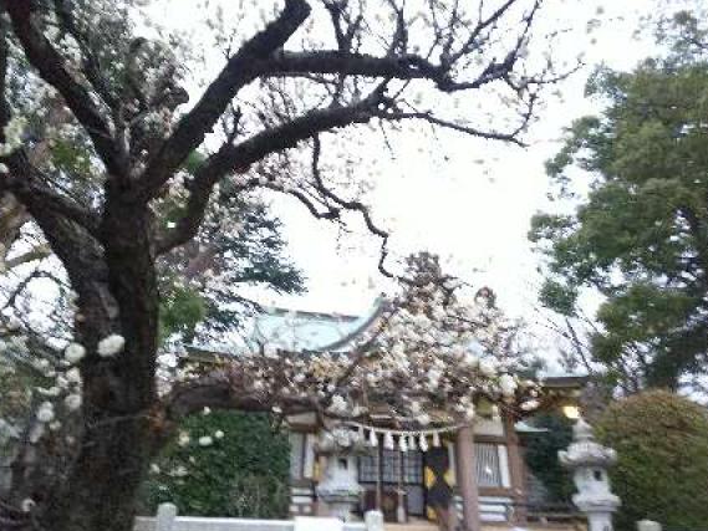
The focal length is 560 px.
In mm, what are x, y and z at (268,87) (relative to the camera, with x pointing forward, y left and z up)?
(6685, 1017, 2104)

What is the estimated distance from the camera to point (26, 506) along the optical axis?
3.35 m

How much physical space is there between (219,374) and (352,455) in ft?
9.11

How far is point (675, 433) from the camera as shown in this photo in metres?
7.60

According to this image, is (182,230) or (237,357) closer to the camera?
(182,230)

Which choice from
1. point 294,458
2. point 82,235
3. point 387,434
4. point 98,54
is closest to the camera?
point 82,235

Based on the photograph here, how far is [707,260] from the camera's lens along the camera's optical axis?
1379 cm

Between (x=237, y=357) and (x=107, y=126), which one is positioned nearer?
(x=107, y=126)

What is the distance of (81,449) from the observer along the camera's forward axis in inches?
125

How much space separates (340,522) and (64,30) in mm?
5054

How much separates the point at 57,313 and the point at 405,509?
10.4 meters

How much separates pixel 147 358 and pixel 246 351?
16.3 feet

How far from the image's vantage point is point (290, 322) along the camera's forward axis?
25.1 ft

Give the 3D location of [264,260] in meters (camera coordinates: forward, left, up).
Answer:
(19.59, 3.13, 0.17)

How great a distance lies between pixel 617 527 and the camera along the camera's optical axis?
24.6 ft

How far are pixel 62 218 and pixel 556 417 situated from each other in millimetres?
15345

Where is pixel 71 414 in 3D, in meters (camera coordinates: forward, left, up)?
(3.75, 1.90, -1.01)

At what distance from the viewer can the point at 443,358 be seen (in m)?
6.71

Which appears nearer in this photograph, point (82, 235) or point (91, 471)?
point (91, 471)

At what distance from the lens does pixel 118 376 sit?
3316mm

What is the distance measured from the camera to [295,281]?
65.2 ft

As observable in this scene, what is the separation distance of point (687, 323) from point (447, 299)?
1057 cm

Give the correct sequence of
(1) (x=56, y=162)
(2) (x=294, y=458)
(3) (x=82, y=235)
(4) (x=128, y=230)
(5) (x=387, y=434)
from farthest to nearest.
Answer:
(2) (x=294, y=458) → (5) (x=387, y=434) → (1) (x=56, y=162) → (3) (x=82, y=235) → (4) (x=128, y=230)
